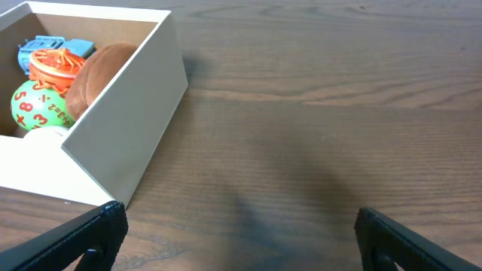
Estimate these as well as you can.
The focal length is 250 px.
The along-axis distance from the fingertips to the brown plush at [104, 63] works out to 6 inches.
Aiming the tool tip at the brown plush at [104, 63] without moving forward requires 5 inches left and 1 inch up.
